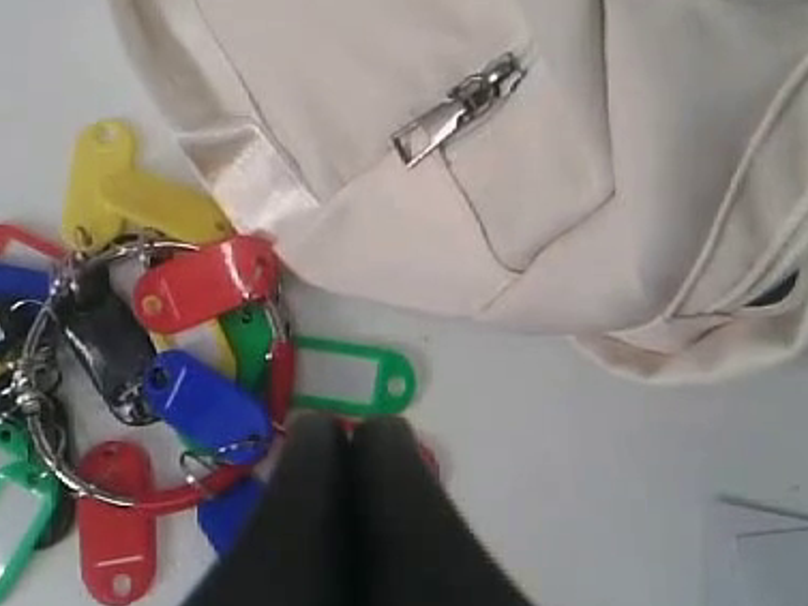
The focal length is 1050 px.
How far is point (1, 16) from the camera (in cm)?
39.3
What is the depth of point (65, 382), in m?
0.340
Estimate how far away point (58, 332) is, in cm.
34.0
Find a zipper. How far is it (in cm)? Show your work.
Position in the image: (481, 93)
Edge pixels: (399, 154), (521, 63)
Span in pixels = sqrt((521 - 399)**2 + (154 - 63)**2) = 152 px
Real span ~ 4.3 cm
Depth = focal length * real span / span in pixels = 1050 * 4.3 / 152 = 29.7 cm
